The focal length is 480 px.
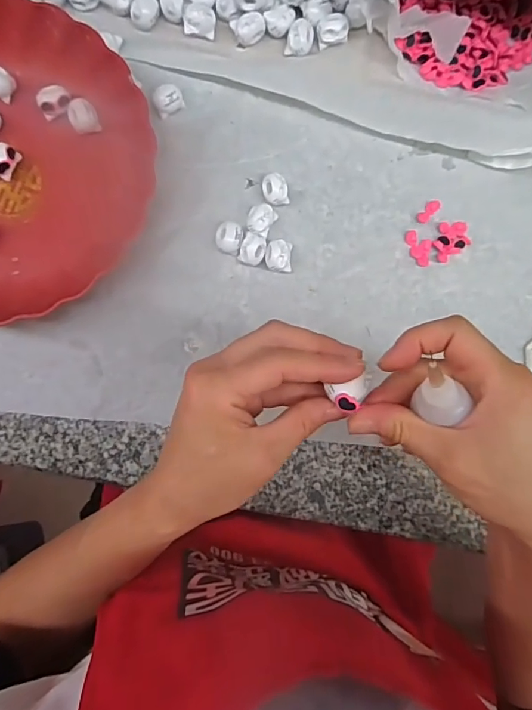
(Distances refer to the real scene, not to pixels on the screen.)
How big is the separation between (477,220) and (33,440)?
42.0 cm

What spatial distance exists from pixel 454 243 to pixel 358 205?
0.089m

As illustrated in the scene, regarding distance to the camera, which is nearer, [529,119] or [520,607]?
[520,607]

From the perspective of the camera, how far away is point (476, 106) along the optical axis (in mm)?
396

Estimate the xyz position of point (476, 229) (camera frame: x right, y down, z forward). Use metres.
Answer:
(0.185, -0.110, 0.417)

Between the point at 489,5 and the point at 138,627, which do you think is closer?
the point at 138,627

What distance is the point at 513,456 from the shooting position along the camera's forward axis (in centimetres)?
21.6

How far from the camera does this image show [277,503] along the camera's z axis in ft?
1.303

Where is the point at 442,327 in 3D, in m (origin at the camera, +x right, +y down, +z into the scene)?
(0.087, -0.013, 0.234)

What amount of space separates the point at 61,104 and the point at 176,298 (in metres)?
0.180

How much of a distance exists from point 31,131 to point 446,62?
34.9 centimetres

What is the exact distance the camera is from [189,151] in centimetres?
39.5

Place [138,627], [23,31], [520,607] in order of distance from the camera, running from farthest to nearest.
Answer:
[23,31]
[520,607]
[138,627]

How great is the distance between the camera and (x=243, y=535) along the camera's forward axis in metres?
0.381

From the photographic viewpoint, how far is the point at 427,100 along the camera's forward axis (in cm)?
39.9

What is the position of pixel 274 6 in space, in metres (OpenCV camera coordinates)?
(0.007, -0.282, 0.385)

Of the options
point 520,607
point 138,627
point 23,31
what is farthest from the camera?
point 23,31

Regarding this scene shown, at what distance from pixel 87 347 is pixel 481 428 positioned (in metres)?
0.302

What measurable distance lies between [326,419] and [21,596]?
0.718 ft

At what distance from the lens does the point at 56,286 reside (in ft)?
1.309

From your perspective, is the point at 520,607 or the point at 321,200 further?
the point at 321,200

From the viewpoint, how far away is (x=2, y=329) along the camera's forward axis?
389 mm

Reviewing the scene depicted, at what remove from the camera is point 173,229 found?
0.395m
